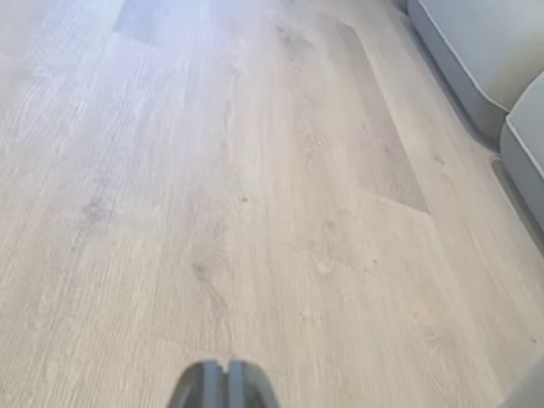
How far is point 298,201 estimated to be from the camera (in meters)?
1.232

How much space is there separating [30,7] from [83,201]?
0.666m

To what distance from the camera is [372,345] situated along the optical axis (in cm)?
96.7

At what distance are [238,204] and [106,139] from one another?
0.242 m

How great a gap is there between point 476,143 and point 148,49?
93.0 cm

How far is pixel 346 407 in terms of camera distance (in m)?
0.838

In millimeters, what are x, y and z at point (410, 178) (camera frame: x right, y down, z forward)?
(300, -55, 1532)

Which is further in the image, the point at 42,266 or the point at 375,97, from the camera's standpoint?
the point at 375,97

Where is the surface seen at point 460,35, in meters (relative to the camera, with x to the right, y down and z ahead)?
(0.567, -0.506, 2.177)

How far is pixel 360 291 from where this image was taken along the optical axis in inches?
42.30

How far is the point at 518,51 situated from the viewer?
1.832 meters

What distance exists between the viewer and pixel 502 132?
5.907 feet

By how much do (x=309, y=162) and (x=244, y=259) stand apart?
0.414 m

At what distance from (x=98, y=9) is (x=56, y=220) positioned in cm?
83.5

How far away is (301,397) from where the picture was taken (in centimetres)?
81.5

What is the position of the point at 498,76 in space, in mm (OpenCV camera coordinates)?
(588, -331, 1869)

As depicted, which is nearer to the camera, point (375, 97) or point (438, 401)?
point (438, 401)

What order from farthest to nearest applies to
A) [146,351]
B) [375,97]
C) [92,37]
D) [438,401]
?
[375,97], [92,37], [438,401], [146,351]

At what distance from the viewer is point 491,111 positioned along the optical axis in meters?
1.892

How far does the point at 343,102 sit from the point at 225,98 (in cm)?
39.2

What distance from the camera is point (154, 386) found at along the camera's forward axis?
737 mm

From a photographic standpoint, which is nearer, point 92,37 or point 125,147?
point 125,147

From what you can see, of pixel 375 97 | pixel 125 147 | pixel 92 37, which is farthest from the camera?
pixel 375 97
